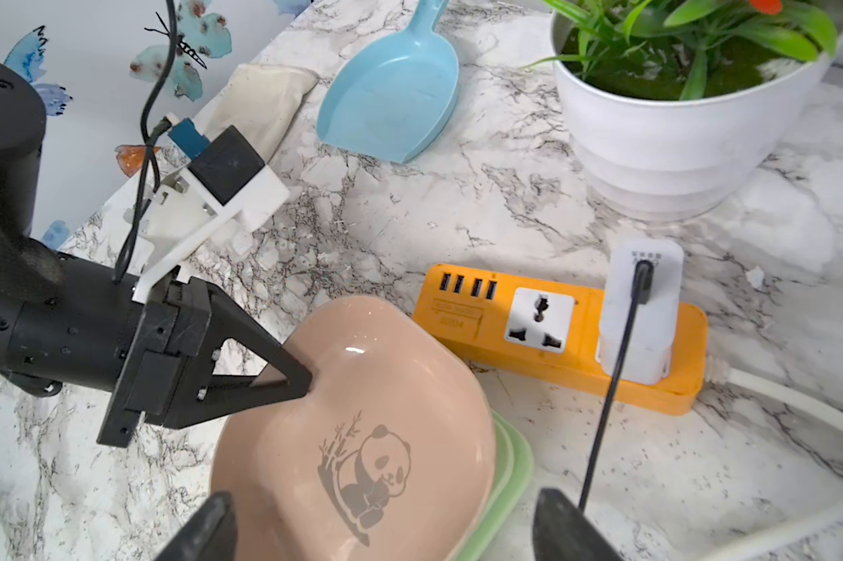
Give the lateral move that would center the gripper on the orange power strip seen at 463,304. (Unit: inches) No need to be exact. right by 2 inches
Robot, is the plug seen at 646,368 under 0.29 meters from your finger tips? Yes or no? yes
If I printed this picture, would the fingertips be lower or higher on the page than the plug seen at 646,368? lower
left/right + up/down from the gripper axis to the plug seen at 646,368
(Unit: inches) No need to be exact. right by 5 inches and down by 2 inches
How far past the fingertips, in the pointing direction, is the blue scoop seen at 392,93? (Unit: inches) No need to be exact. 16 inches
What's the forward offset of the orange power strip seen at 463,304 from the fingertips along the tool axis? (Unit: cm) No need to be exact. 18 centimeters
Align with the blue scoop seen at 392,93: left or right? right
